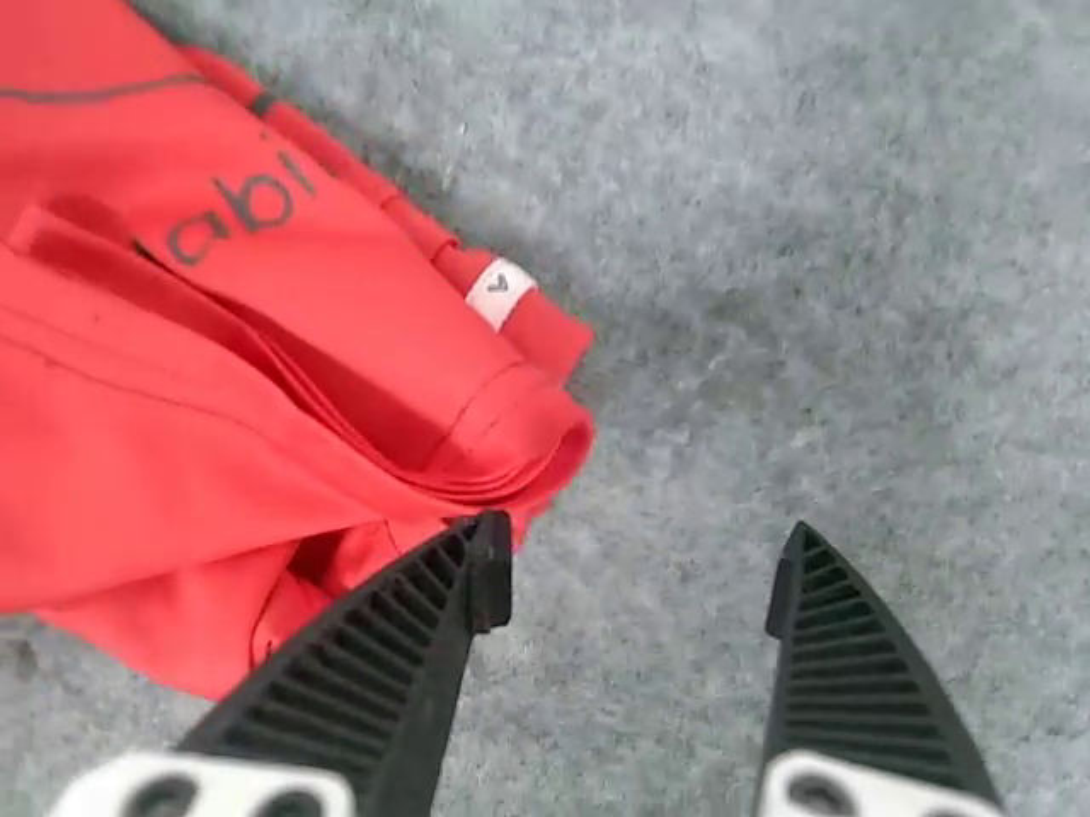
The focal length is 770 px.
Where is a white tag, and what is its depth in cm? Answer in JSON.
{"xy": [496, 290], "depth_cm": 17.5}
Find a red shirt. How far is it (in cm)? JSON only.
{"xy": [172, 392], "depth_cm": 15.5}
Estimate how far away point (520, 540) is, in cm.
17.9
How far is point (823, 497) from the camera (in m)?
0.202
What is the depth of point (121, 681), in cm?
19.0
